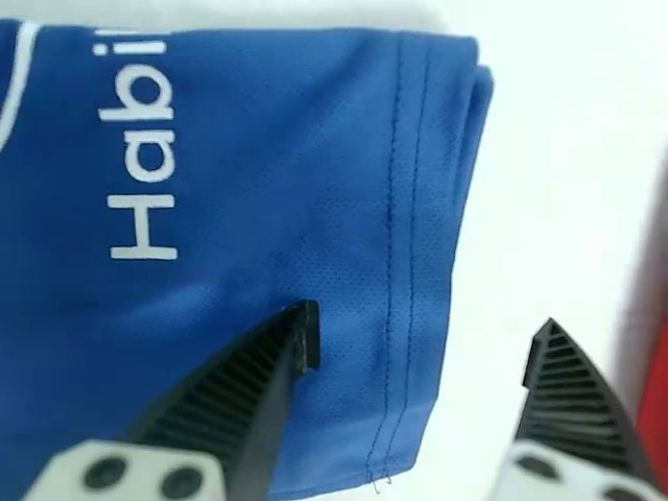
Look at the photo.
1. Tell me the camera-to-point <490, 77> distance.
0.121 m from the camera.
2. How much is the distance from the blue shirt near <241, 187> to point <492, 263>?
Just about 0.079 m.
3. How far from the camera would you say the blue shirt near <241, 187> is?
It's roughly 0.123 m from the lens.
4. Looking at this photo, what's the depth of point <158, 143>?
Its depth is about 0.121 m.
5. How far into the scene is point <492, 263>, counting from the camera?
Point <492, 263> sits about 0.146 m away.
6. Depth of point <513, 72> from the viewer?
Around 0.125 m.
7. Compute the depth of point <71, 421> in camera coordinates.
0.138 m from the camera.
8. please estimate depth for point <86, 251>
About 0.128 m from the camera.
